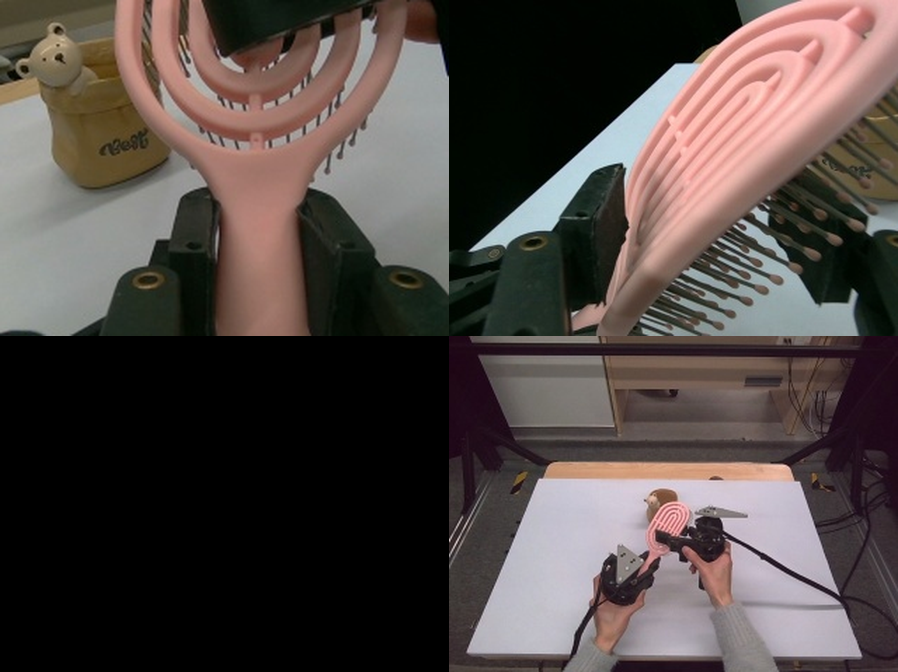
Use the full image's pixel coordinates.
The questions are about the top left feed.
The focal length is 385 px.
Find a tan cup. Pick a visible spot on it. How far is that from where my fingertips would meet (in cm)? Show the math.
Where the fingertips would meet: at (248, 223), depth ≈ 11.4 cm
Tan cup: at (98, 119), depth ≈ 23.3 cm
Ahead = object depth − fingertip depth = 23.3 − 11.4 = 11.9 cm
Right of the fingertips ≈ -8.1 cm
Down from the fingertips ≈ -5.5 cm
Total distance = √(ahead² + right² + down²) = √(11.9² + (-8.1)² + (-5.5)²) = 15.4 cm
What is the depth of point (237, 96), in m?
0.086
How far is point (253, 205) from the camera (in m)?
0.082
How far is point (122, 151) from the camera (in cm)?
25.1
